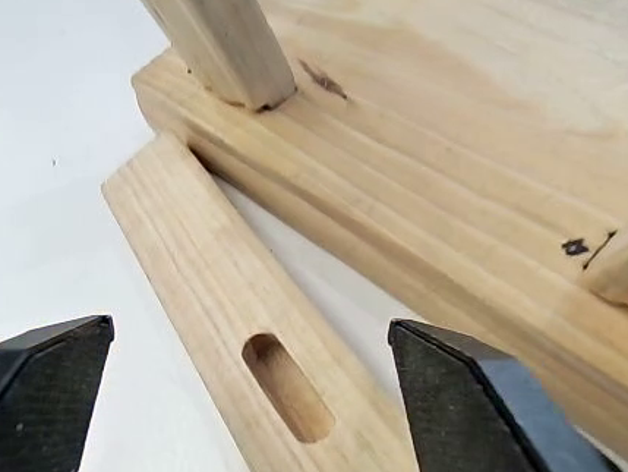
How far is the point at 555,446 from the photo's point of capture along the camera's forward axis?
0.057 meters

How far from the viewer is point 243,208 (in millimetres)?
176

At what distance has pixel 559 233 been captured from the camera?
12.2cm

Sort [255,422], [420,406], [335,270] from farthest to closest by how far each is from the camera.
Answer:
[335,270], [255,422], [420,406]

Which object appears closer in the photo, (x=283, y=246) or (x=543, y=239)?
(x=543, y=239)

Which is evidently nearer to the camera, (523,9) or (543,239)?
(543,239)

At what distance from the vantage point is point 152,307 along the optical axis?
0.150 metres

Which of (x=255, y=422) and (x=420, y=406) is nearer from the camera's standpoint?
(x=420, y=406)

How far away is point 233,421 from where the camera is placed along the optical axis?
0.115 m

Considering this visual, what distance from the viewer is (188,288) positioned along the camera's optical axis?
0.472 feet

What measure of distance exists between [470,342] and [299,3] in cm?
17.8

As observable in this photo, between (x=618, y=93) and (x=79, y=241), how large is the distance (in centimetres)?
19.1

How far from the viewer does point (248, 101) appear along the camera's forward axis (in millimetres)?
166

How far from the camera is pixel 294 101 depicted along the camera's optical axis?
0.170 metres

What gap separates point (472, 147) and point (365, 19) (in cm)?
8.1

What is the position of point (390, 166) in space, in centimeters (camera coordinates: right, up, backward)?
(2.3, 2.1, -14.4)

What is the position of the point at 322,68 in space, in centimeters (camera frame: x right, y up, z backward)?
(0.2, 6.2, -17.9)

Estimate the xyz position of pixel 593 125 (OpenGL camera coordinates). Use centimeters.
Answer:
(7.8, 3.0, -14.1)

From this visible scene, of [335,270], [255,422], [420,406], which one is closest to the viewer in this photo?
[420,406]

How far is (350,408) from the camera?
114mm

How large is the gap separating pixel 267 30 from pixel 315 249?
0.248ft

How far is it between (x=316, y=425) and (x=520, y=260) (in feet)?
0.220

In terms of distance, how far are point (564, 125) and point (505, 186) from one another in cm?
2.8
